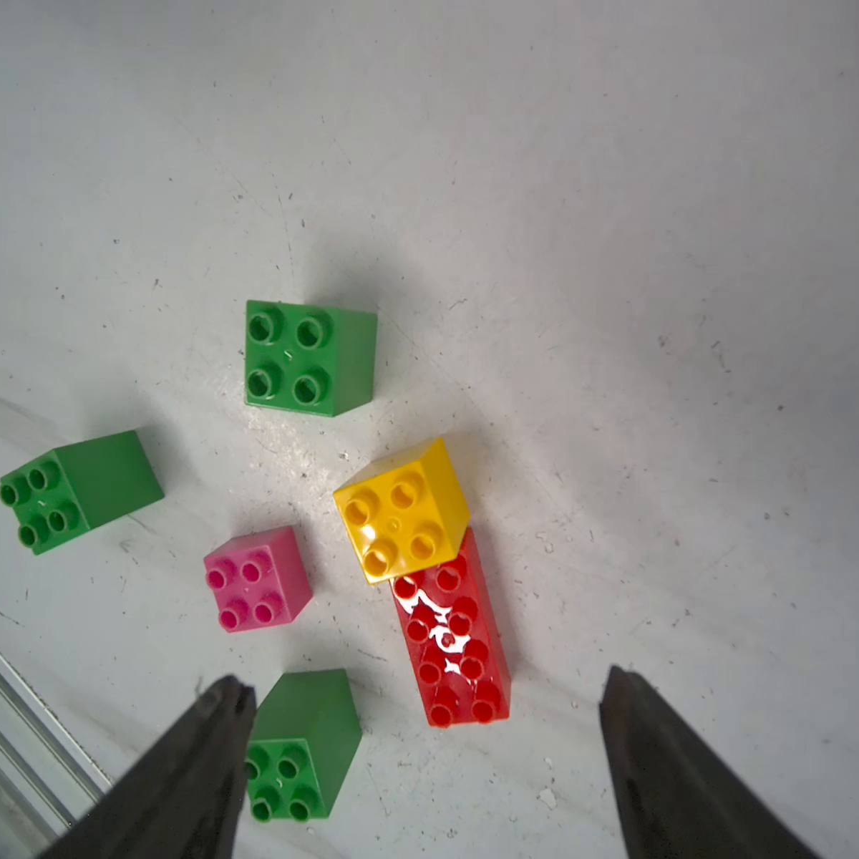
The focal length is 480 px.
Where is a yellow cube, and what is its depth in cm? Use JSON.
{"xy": [402, 505], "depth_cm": 15.0}
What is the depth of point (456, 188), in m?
0.170
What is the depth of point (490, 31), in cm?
16.0
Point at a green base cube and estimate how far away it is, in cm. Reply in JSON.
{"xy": [87, 481], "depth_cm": 18.5}
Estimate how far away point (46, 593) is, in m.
0.240
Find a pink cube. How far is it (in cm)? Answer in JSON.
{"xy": [254, 568], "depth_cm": 19.0}
